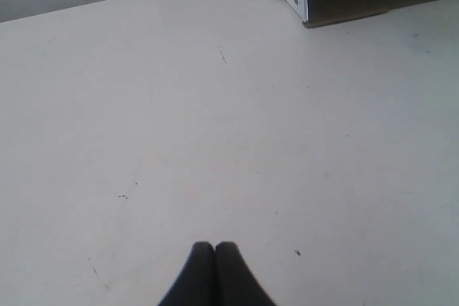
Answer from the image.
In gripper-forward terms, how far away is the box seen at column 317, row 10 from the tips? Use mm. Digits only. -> 374
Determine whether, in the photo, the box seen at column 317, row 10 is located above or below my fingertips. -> above
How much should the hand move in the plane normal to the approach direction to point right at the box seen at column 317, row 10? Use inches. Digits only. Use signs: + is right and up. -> (4.8, 3.2)
